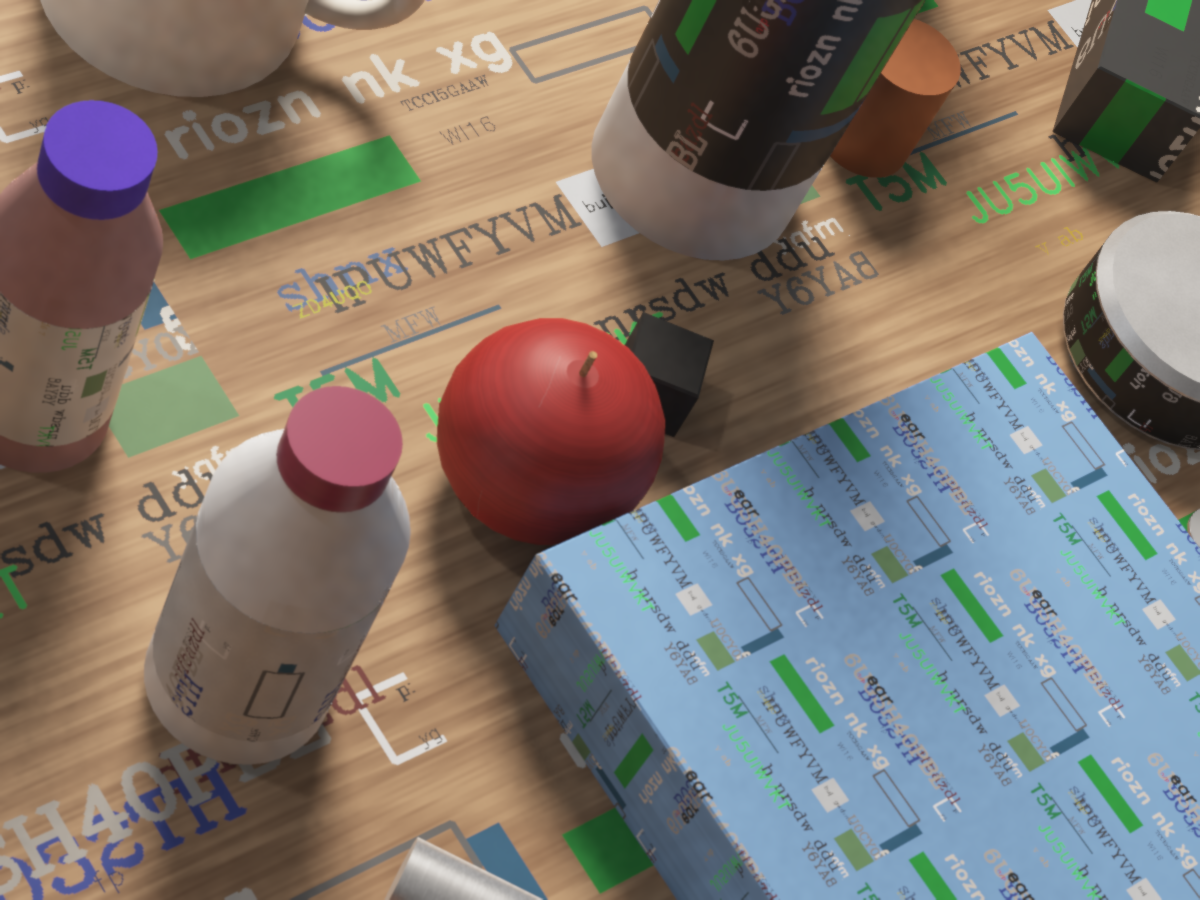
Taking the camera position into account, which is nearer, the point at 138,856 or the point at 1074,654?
the point at 138,856

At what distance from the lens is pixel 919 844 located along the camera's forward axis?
777mm

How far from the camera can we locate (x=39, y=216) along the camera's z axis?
2.367ft

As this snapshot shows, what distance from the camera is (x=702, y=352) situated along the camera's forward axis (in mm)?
876

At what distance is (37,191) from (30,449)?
0.100m

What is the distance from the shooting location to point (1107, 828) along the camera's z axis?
801 millimetres

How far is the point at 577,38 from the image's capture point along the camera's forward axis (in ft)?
3.180

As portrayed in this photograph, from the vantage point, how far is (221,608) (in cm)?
71.2

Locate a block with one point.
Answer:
(671, 365)

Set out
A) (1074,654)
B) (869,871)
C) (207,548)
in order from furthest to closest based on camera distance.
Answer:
(1074,654) > (869,871) > (207,548)

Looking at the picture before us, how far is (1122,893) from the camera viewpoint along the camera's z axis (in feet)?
2.591

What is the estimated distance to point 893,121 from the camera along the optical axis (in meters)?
0.952

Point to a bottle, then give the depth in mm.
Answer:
(73,283), 729 mm

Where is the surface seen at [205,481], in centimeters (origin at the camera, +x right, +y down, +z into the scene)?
(-12.0, 1.0, 82.0)

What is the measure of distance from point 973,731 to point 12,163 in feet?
1.155

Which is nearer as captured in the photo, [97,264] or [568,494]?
[97,264]

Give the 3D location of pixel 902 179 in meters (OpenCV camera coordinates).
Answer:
(0.110, -0.099, 0.983)

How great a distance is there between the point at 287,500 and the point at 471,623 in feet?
0.482

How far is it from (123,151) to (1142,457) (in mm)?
401
